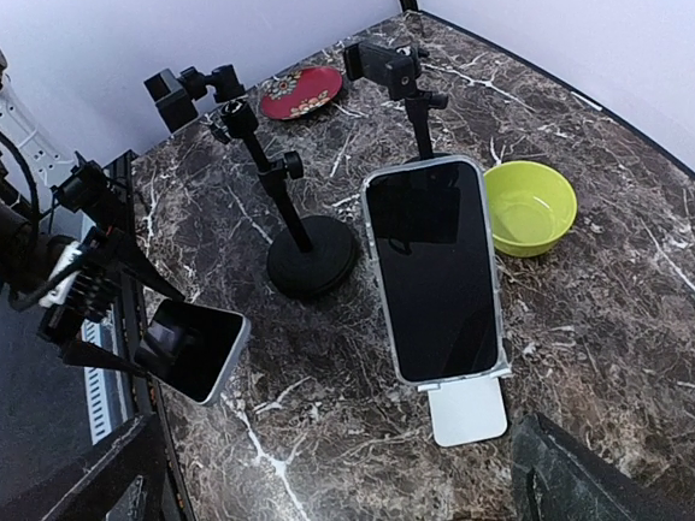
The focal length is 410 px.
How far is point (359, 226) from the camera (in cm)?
50.6
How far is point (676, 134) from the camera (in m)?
0.41
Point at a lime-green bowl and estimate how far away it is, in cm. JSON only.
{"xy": [532, 201], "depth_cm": 43.1}
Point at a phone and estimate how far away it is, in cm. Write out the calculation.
Pixel: (425, 208)
Opposite edges: (378, 280), (494, 260)
Apparent size = sqrt((494 - 378)**2 + (280 - 260)**2) = 118 px
True size ~ 7.5 cm
Distance = focal length * true size / apparent size = 410 * 7.5 / 118 = 26.1 cm
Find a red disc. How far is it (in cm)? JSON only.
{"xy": [300, 93], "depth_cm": 72.6}
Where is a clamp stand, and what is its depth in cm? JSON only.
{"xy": [390, 69], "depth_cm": 31.2}
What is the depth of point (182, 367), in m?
0.29
